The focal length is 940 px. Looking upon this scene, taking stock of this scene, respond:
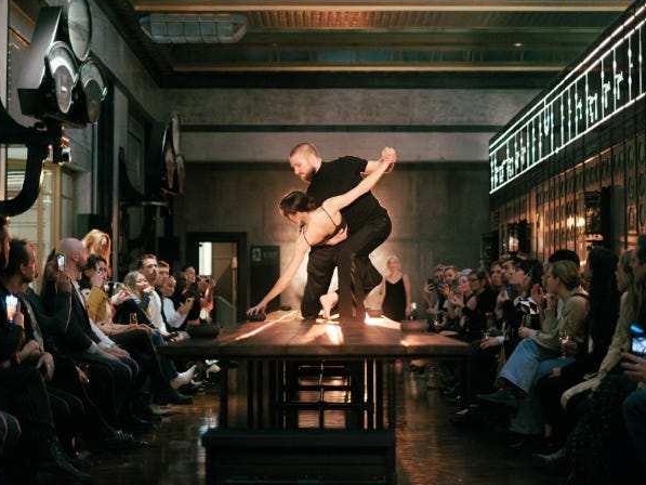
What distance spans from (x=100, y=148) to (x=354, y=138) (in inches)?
247

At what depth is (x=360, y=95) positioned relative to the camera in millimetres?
16735

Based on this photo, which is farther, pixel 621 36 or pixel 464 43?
pixel 464 43

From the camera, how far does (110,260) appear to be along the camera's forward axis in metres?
11.5

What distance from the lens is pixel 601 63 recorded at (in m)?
9.23

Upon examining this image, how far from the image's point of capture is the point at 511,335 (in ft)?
20.1

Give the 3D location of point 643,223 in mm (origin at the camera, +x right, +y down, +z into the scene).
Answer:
(2772, -164, 8187)

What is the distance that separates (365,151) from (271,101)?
189cm

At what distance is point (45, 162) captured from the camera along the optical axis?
959 cm

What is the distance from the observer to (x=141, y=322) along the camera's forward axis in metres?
7.21

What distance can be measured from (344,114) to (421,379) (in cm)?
745

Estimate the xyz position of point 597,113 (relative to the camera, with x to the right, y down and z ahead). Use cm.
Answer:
(274, -129, 941)

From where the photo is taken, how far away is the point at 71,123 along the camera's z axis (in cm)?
683

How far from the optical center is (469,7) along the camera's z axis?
466 inches

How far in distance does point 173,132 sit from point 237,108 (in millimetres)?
5113

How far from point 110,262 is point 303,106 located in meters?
6.22

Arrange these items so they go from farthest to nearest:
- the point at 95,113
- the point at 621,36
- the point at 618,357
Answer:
the point at 621,36
the point at 95,113
the point at 618,357

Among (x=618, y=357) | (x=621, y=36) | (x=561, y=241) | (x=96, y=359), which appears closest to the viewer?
(x=618, y=357)

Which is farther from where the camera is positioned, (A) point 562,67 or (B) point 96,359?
(A) point 562,67

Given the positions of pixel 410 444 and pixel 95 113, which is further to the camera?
pixel 95 113

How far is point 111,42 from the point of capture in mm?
11785

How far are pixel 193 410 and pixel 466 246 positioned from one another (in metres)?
10.5

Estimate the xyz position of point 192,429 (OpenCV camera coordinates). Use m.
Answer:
(-0.87, 1.25, 6.29)
